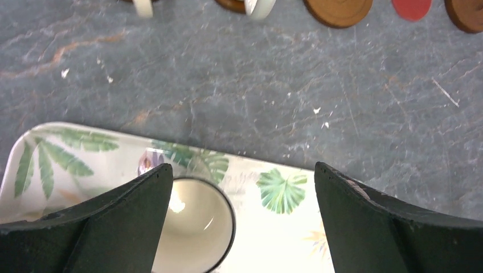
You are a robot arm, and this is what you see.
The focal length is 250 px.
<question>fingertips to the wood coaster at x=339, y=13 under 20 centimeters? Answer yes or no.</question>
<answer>No.</answer>
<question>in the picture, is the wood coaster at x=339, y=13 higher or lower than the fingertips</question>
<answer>Higher.</answer>
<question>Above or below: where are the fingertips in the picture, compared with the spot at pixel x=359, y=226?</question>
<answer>Above.</answer>
